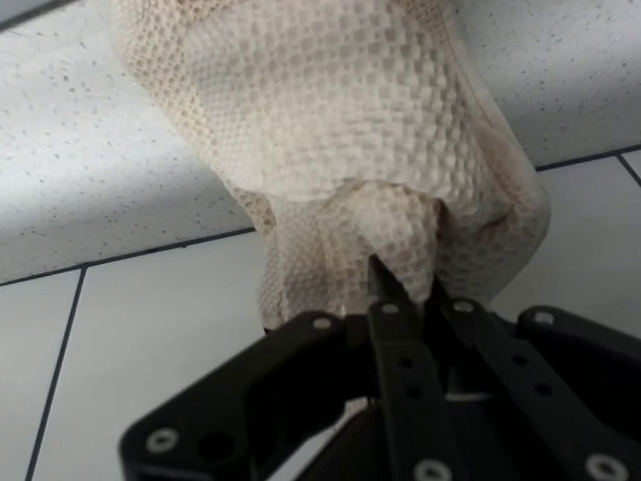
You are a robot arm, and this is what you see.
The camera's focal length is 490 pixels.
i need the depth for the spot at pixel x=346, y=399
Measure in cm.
~12.4 cm.
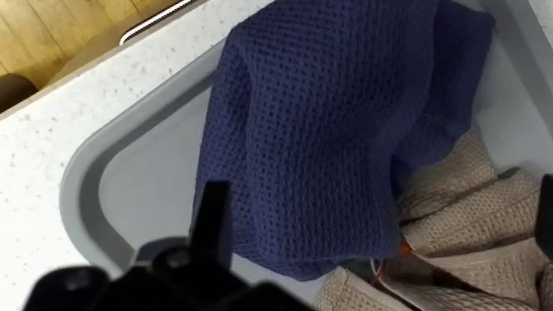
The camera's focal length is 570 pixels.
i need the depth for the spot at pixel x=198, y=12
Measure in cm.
~32.4 cm.
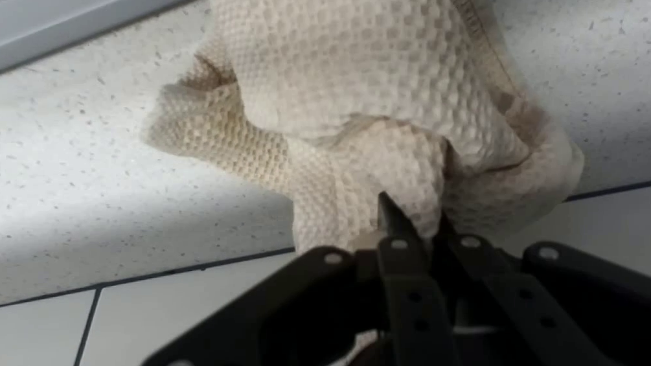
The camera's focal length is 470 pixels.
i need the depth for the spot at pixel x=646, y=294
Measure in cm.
~10.1 cm.
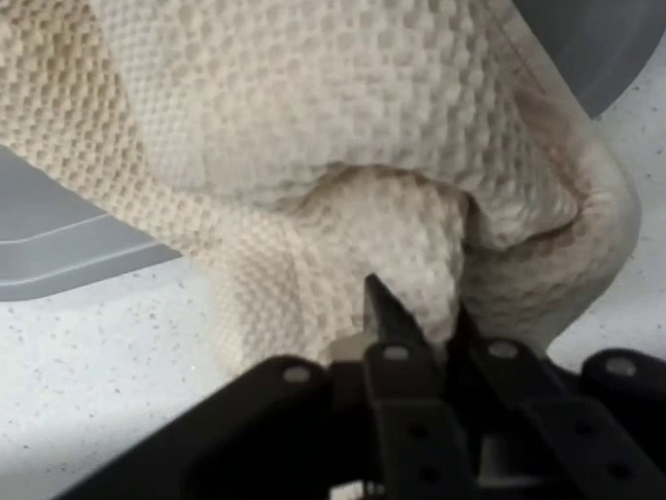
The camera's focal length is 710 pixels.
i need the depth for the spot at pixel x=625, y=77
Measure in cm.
~24.4 cm.
